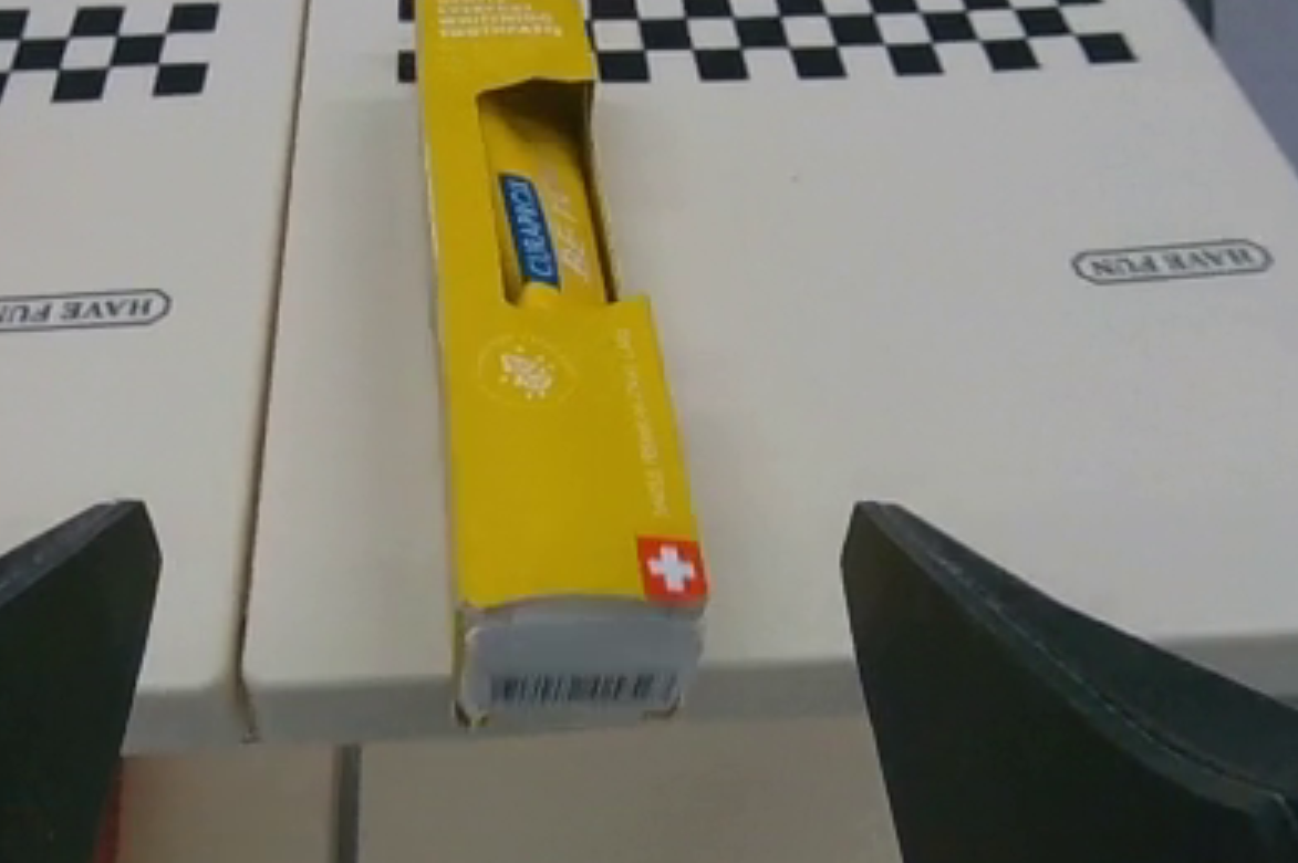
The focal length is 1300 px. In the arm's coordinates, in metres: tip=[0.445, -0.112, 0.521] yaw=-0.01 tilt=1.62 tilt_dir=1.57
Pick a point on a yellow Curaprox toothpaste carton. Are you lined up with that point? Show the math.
Yellow Curaprox toothpaste carton: pixel (579, 572)
Going straight down, the gripper lands at: (479, 792)
Offset right in the picture ~ 0.013 m
Offset up in the picture ~ 0.011 m
Picture right, in the arm's axes = (cos(yaw), sin(yaw)) = (cos(-0.01), sin(-0.01)) = (1.000, -0.010)
Picture up, in the arm's axes = (-sin(yaw), cos(yaw)) = (0.010, 1.000)
Move = offset right * picture right + offset up * picture up = 0.013 * (1.000, -0.010) + 0.011 * (0.010, 1.000) = (0.013, 0.011) m
Goal = tip + move = (0.445, -0.112) + (0.013, 0.011) = (0.458, -0.101) m
Length of the move = sqrt(0.013**2 + 0.011**2) = 0.017 m
Lined up (within 0.02 m)? 0.017 < 0.02, so yes
